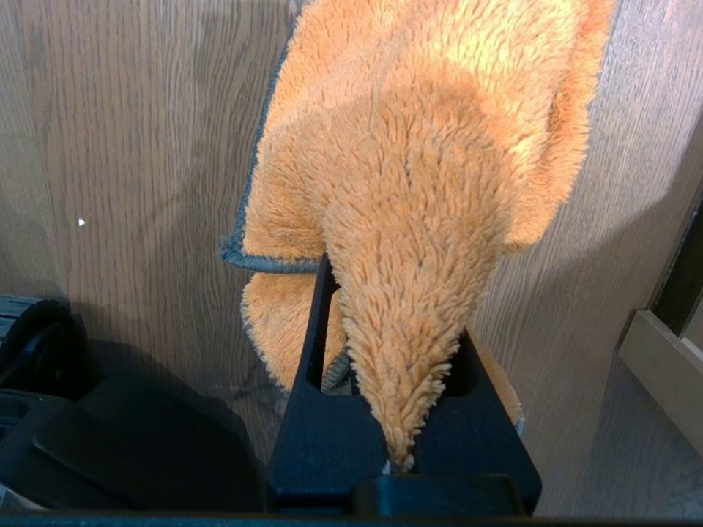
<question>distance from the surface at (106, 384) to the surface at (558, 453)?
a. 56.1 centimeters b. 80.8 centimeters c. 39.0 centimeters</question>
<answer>a</answer>
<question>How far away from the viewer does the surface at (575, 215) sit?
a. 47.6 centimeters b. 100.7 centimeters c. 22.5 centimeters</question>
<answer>a</answer>
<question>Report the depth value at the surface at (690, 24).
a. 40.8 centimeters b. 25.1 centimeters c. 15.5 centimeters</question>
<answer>a</answer>
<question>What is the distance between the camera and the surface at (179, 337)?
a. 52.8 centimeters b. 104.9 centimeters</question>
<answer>a</answer>
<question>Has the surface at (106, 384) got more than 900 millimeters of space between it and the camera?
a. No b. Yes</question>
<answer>a</answer>
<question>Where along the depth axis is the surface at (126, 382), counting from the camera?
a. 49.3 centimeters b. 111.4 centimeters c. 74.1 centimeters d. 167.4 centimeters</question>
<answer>a</answer>
